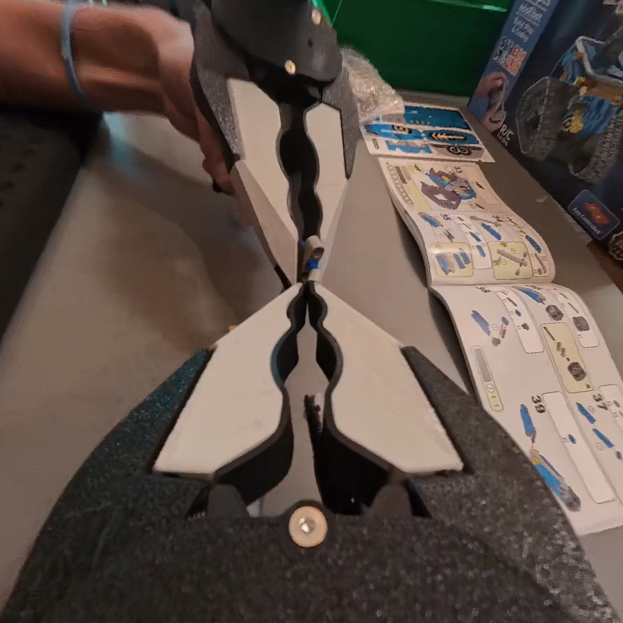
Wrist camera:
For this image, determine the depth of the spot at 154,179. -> The camera is 0.298 meters from the spot at 154,179.
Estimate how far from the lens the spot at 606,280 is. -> Depth: 0.323 meters.
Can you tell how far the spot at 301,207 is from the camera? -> Its depth is about 0.181 meters.
